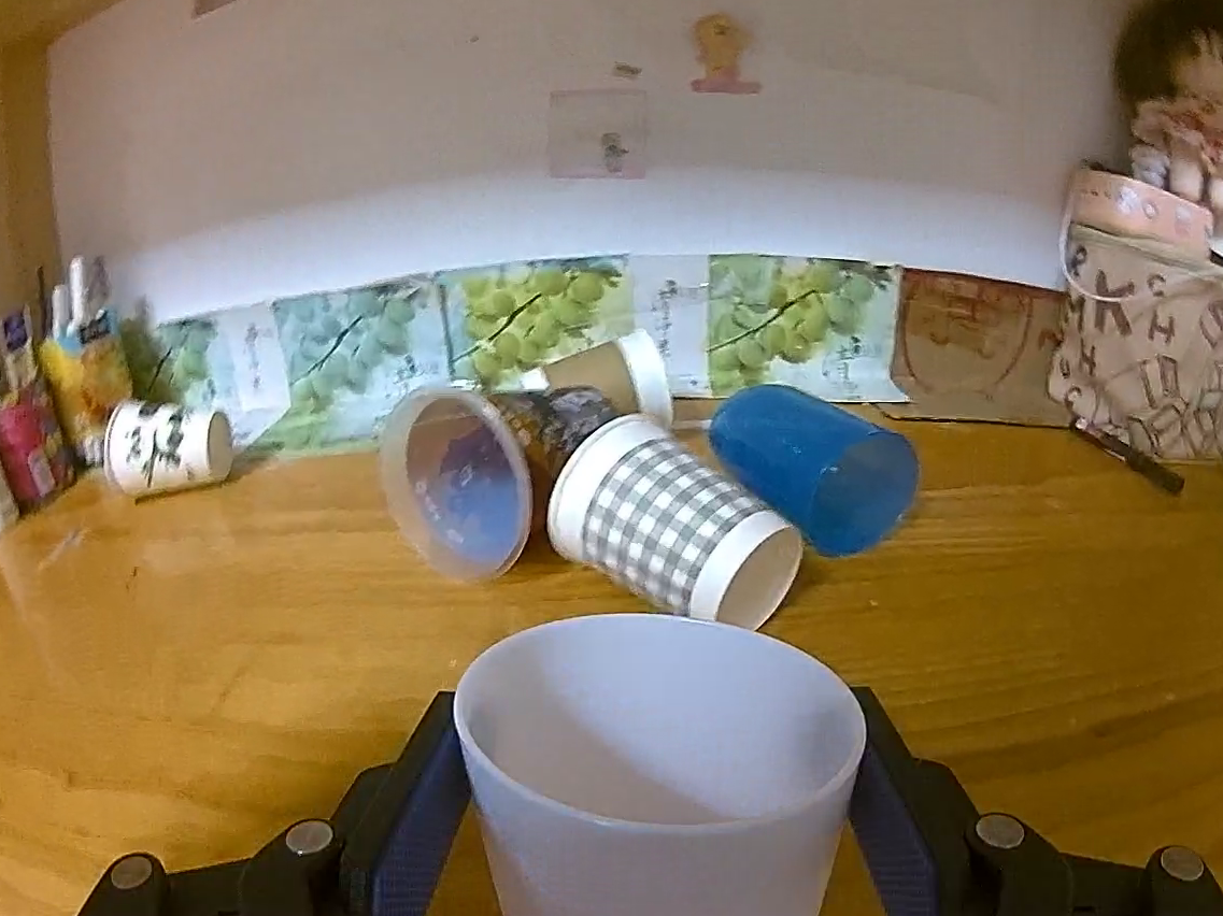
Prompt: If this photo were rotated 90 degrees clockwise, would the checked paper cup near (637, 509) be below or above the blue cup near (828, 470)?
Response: Above

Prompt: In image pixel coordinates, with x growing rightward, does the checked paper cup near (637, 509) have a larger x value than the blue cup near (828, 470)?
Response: No

